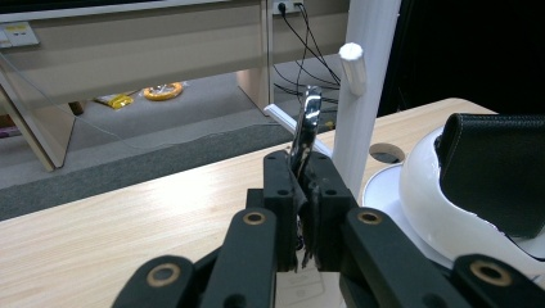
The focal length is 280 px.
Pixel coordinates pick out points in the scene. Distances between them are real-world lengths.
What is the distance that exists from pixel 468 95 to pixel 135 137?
157.7 cm

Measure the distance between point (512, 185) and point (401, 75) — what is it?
3.900 feet

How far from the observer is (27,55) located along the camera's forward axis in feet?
3.281

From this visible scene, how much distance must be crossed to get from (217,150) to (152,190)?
1095mm

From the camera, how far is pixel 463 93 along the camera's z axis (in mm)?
1088

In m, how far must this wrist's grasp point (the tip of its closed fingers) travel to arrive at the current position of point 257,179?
0.243

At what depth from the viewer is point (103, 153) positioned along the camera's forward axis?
1.397 meters

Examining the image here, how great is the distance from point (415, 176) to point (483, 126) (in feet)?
0.194

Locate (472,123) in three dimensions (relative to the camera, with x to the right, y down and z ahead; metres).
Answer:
(0.142, -0.021, 0.195)

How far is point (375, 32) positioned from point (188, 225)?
0.844 ft

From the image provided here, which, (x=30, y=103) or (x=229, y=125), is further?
(x=229, y=125)

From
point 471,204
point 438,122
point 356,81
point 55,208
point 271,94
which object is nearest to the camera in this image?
point 356,81

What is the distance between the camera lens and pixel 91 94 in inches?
45.69

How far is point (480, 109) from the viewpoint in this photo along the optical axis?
0.514m

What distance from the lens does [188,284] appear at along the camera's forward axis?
5.4cm

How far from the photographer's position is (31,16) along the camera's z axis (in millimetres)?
932

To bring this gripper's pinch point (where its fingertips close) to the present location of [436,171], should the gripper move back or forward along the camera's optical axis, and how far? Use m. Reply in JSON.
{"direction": "forward", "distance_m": 0.097}

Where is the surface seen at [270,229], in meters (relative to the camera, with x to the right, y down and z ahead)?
(0.000, 0.019, 0.068)

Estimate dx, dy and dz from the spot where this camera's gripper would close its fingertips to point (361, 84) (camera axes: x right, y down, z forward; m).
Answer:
(0.029, -0.037, 0.010)

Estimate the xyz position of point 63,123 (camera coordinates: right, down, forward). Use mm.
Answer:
(-1099, -156, 1463)

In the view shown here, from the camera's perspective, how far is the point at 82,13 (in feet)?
3.162

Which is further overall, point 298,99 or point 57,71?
point 298,99

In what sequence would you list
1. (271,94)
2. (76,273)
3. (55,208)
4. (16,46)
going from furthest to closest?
(271,94) → (16,46) → (55,208) → (76,273)

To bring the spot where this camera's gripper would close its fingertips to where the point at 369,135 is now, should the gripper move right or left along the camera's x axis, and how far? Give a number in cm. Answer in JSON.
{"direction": "right", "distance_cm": 4.1}

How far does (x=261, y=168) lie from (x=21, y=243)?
0.266 metres

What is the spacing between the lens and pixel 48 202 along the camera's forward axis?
112.8 centimetres

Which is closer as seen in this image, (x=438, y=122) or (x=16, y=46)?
(x=438, y=122)
